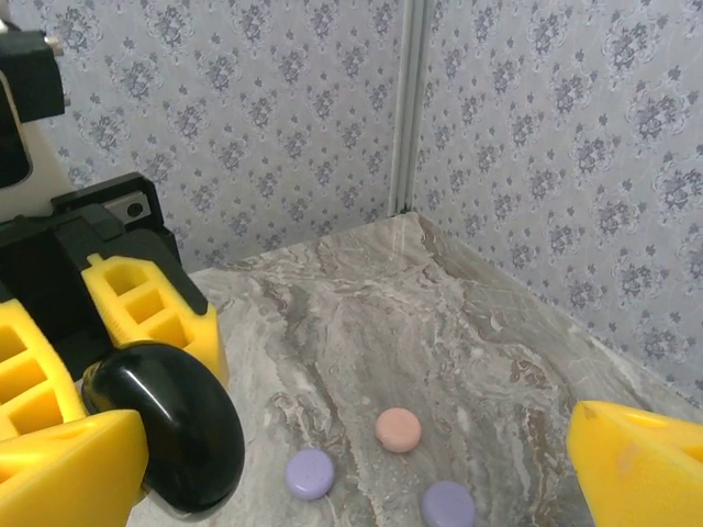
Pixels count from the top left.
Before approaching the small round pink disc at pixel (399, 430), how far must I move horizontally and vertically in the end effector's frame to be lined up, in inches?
Aligning the claw with the small round pink disc at pixel (399, 430) in the tool frame takes 1.9 inches right and 11.2 inches down.
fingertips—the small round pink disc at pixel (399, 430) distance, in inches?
The fingertips are 15.5 inches from the small round pink disc at pixel (399, 430).
